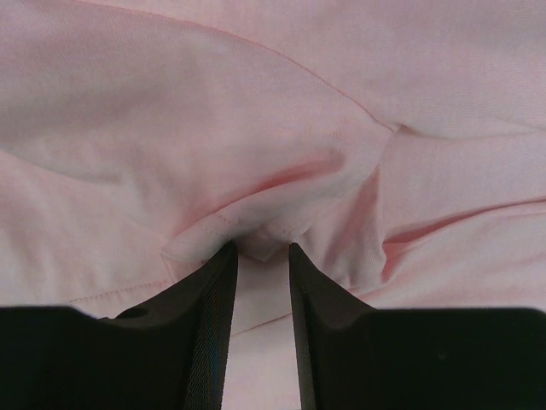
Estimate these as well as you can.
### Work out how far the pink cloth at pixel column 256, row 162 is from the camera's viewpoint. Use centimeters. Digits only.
13.3

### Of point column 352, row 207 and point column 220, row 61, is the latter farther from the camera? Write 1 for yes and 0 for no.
0

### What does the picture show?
Two black gripper fingers reach over a crumpled light pink fabric item with visible stitched seams.

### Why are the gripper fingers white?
The gripper fingers are black, not white.

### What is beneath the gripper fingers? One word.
Fabric

